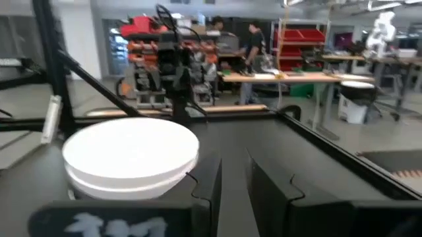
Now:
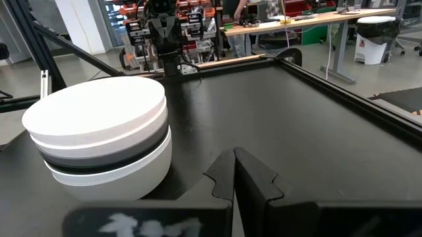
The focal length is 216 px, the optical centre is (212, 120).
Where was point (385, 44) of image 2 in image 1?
[365, 106]
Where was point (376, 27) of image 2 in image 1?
[358, 91]
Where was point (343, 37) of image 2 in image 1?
[329, 96]
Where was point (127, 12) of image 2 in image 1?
[134, 48]
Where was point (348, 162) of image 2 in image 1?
hidden
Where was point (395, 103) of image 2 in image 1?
[376, 162]
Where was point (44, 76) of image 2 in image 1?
[54, 101]
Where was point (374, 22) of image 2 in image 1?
[357, 87]
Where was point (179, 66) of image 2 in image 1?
[186, 109]
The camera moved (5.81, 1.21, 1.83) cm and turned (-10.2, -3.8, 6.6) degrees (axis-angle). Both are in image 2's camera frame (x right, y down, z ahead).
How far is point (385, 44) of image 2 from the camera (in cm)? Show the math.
Same point in image 1: (365, 106)
Lens distortion: small
With the camera's turn undone = (365, 106) rotated by (10.2, 3.8, -6.6) degrees = (389, 45)
Parallax in x = 389 - 385 = 4 px, too small to triangulate
Estimated depth: about 240.7 cm
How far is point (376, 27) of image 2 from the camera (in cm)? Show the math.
Same point in image 1: (358, 91)
Lens distortion: small
With the camera's turn undone = (358, 91) rotated by (10.2, 3.8, -6.6) degrees = (381, 28)
Parallax in x = 381 - 376 = 5 px, too small to triangulate
Estimated depth: about 226.5 cm
